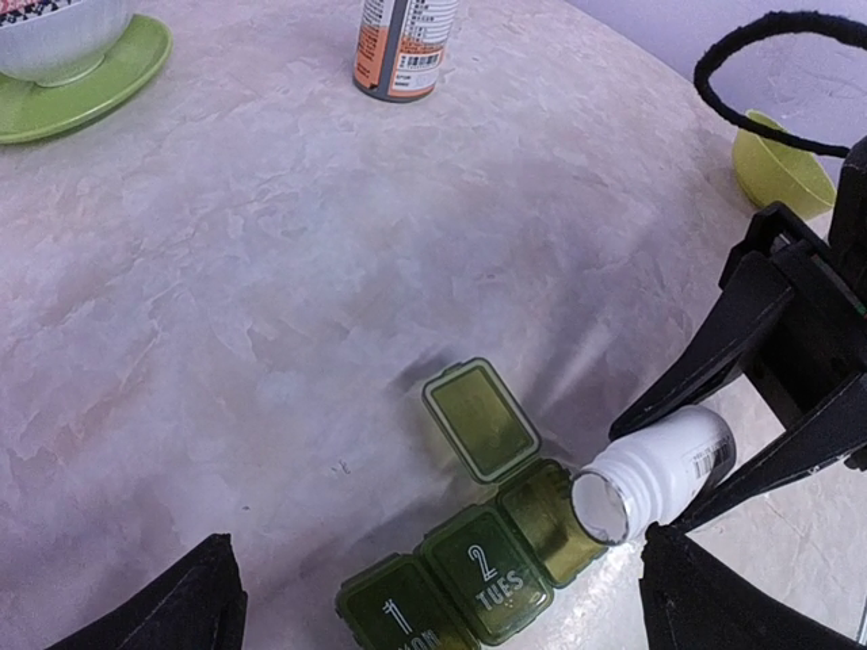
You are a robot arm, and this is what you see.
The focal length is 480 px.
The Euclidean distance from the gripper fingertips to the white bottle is 64 mm.
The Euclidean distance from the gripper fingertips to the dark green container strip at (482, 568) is 43 mm.
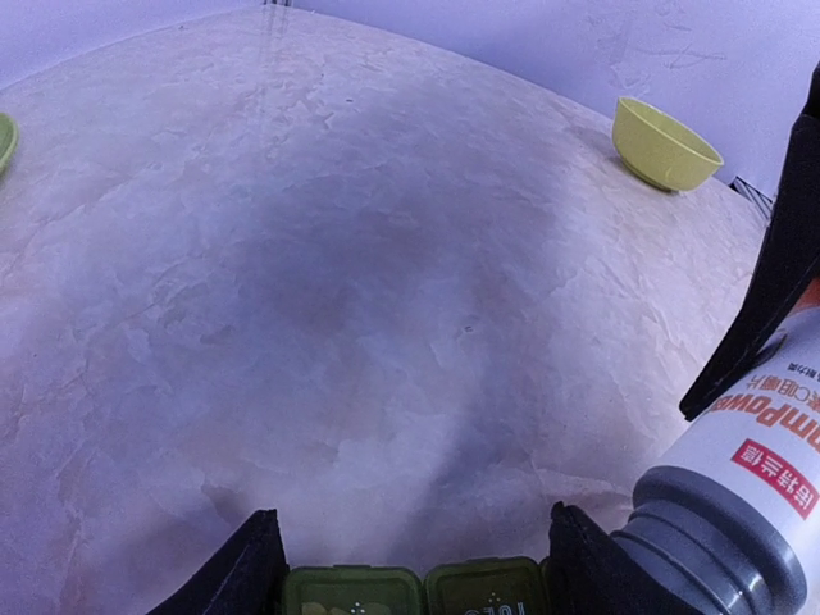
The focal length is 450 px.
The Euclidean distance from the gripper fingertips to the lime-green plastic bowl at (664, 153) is 348 mm.
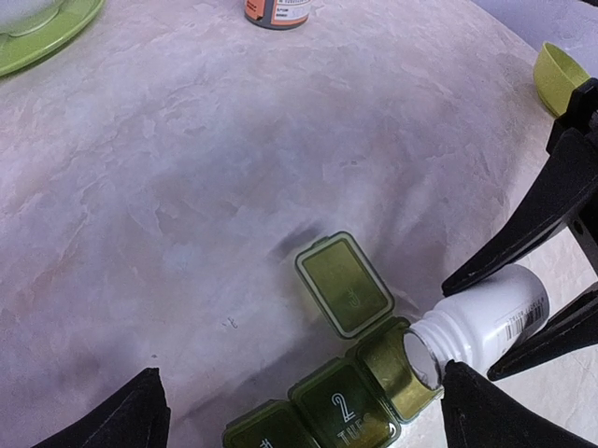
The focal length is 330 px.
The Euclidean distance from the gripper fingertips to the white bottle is 61 mm.
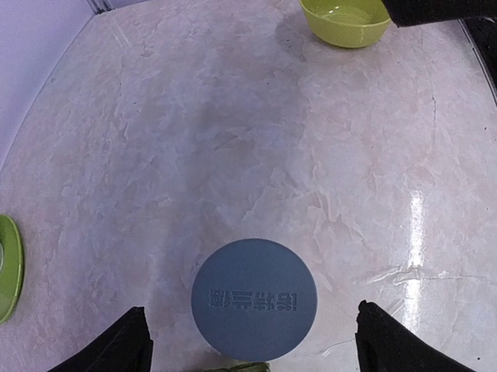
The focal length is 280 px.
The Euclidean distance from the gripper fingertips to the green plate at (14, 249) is 338 mm.
